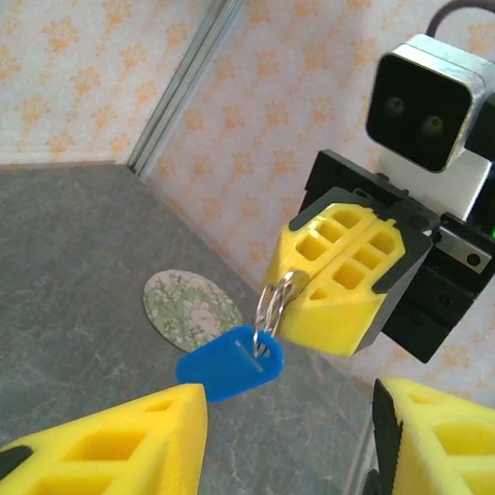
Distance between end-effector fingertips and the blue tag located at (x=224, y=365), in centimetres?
4.4
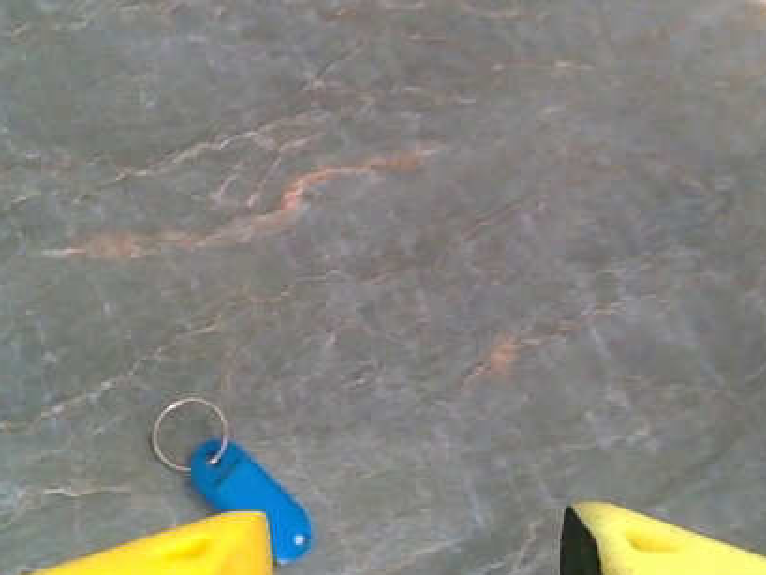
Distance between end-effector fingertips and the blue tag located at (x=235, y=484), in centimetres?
15.8
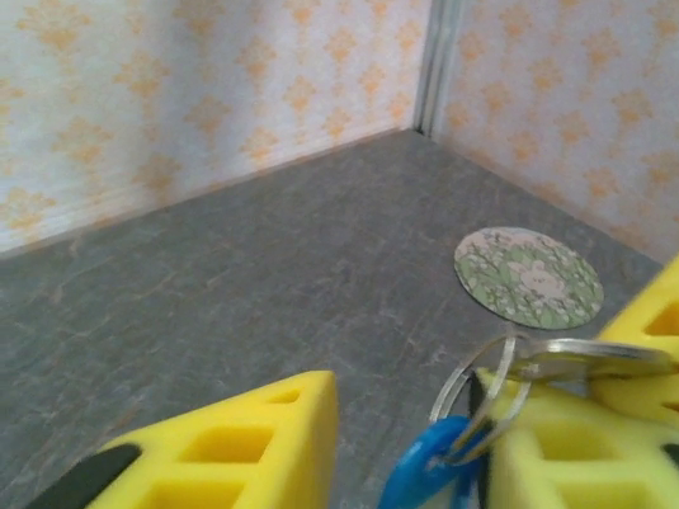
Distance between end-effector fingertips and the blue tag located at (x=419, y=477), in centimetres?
1.6
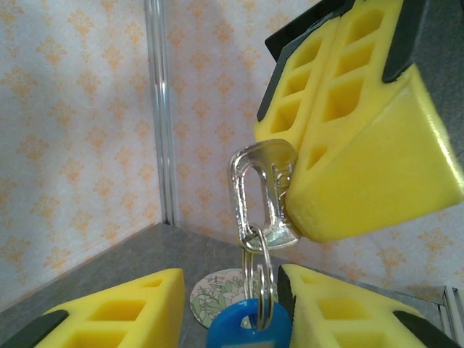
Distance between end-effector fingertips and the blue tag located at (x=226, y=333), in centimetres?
1.7
